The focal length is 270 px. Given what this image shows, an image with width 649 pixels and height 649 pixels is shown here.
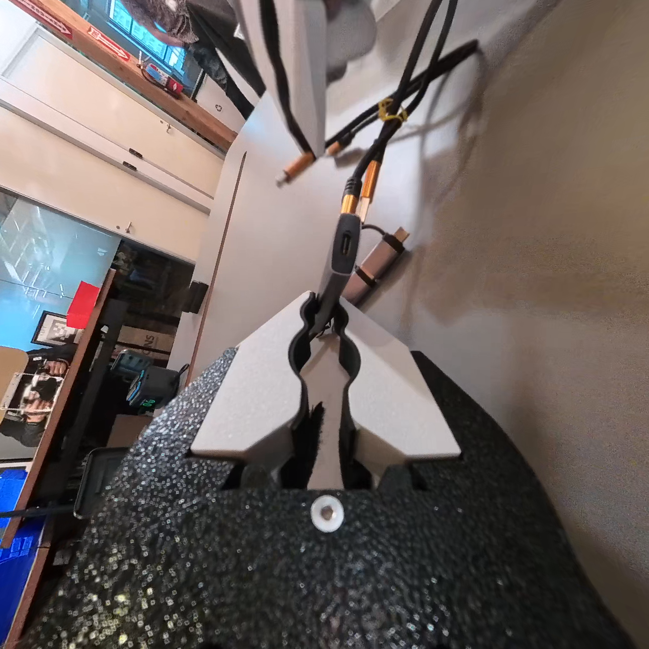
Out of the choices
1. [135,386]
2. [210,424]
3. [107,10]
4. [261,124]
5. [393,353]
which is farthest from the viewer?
[107,10]

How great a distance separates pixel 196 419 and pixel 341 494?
0.042m

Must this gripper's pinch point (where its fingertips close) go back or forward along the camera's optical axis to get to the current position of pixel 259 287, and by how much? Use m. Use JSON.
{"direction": "forward", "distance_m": 0.166}

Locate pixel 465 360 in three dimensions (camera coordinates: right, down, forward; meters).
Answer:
(0.063, 0.016, 0.122)

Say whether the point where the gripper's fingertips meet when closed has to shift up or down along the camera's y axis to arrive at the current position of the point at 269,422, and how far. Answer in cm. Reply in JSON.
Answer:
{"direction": "down", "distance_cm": 4.1}

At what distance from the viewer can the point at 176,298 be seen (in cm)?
380.7

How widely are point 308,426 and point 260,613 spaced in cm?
15.0

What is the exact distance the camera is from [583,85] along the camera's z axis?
0.388 feet

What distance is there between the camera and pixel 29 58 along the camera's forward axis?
3.174 metres

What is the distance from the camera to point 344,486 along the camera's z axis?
14.9 centimetres

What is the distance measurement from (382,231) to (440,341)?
9.0cm

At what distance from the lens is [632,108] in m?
0.103

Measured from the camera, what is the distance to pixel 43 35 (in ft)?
10.880

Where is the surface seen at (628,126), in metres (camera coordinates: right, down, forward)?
(0.114, -0.074, 0.102)

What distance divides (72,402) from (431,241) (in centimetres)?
172.8

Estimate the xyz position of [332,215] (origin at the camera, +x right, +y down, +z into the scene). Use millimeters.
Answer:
(7, -97, 243)

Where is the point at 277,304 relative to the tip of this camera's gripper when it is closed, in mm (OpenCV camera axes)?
(-47, -5, 120)

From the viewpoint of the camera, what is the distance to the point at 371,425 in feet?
0.229

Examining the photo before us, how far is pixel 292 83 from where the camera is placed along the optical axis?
5.91 inches

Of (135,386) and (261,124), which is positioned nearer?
(135,386)

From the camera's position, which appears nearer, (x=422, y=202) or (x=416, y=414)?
(x=416, y=414)

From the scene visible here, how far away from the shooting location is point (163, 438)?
66 millimetres

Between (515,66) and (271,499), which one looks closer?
(271,499)

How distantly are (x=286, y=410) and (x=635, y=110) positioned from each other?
6.55 inches

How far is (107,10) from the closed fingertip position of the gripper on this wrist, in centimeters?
642.5

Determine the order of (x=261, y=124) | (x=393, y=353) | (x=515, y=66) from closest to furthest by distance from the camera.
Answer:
(x=393, y=353), (x=515, y=66), (x=261, y=124)

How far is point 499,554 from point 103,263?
14.148 ft
